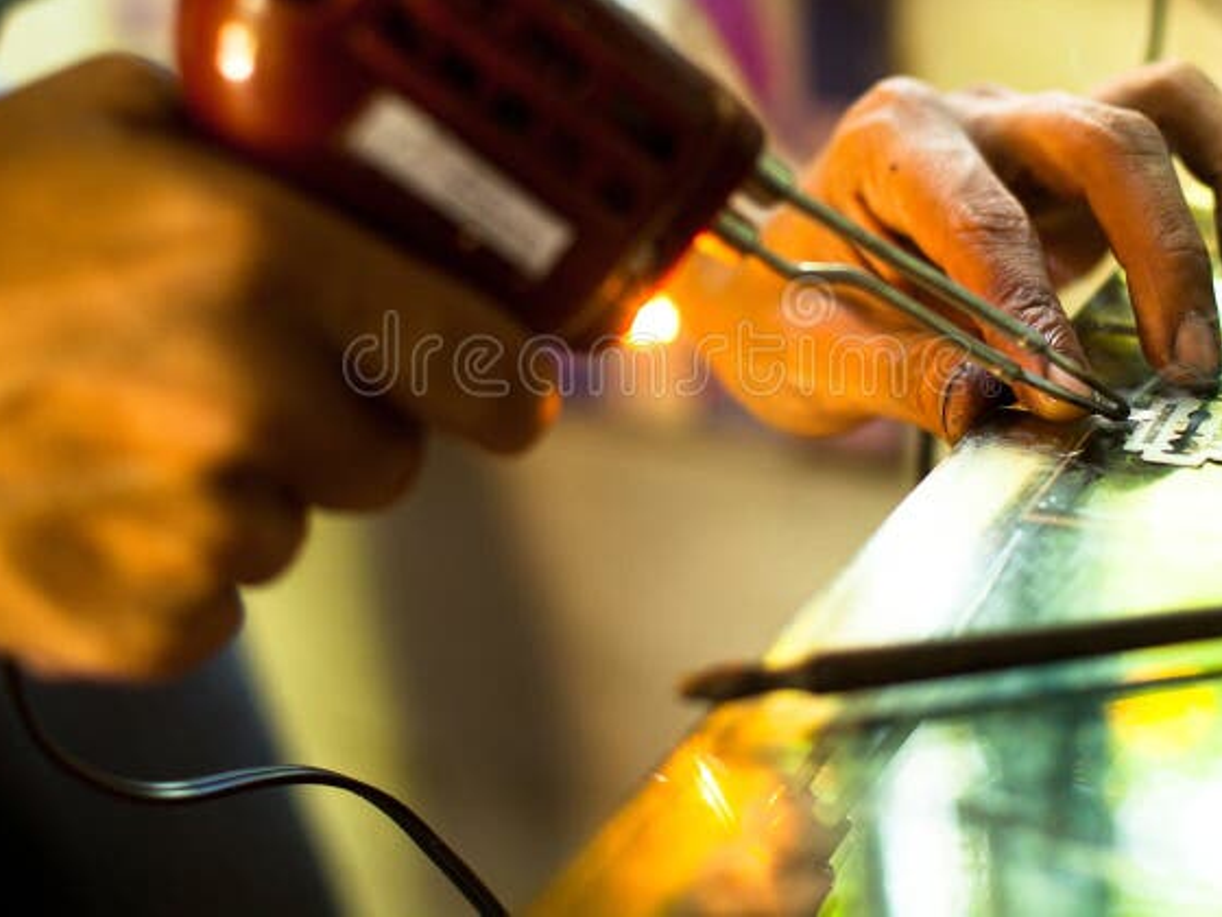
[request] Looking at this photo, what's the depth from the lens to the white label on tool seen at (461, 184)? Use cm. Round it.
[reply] 46 cm.
